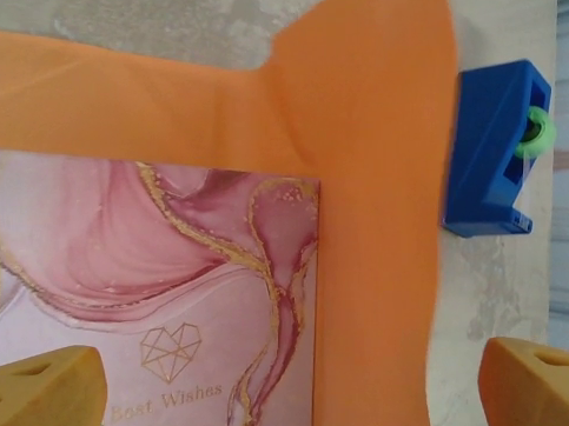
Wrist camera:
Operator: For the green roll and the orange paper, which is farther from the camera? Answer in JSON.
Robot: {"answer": "green roll"}
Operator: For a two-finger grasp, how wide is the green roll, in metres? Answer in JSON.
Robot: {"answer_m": 0.027}
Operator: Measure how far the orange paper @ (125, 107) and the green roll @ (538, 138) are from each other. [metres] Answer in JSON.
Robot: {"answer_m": 0.337}
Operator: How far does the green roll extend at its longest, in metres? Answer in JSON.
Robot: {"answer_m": 0.041}
